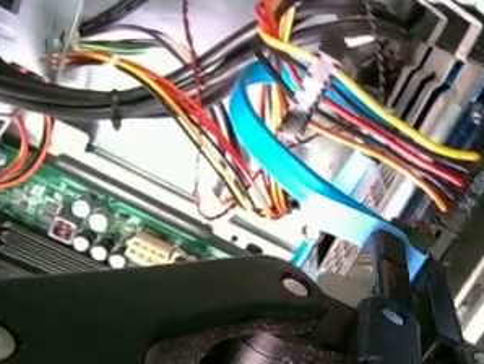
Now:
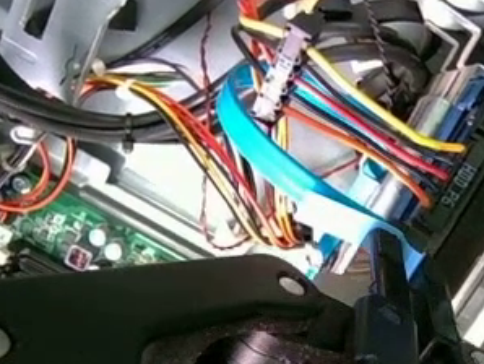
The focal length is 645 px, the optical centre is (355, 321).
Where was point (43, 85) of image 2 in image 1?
[22, 62]
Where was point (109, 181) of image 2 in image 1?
[88, 149]
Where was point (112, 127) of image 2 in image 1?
[100, 105]
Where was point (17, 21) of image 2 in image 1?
out of view
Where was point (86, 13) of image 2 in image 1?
out of view
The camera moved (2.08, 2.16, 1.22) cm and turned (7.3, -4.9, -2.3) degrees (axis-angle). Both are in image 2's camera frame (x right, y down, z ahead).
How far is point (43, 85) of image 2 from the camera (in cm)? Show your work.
Match in image 1: (22, 62)
Lens distortion: small
Without the rotation = (22, 62) rotated by (-7.3, 4.9, 2.3) degrees = (109, 150)
Shift in x = 109 - 43 = 66 px
Pixels from centre = 109 - 355 = -246 px
Depth = (focal length × move right - pixels from centre × move ahead) / shift = (645 × 2.08 - (-246) × 1.22) / 66 = (1341.6 - (-300.12)) / 66 = 1641.72 / 66 = 24.9 cm
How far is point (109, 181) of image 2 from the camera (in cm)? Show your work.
Match in image 1: (88, 149)
Lens distortion: small
Without the rotation = (88, 149) rotated by (-7.3, 4.9, 2.3) degrees = (161, 230)
Shift in x = 161 - 109 = 52 px
Pixels from centre = 161 - 355 = -194 px
Depth = (focal length × move right - pixels from centre × move ahead) / shift = (645 × 2.08 - (-194) × 1.22) / 52 = (1341.6 - (-236.68)) / 52 = 1578.28 / 52 = 30.4 cm
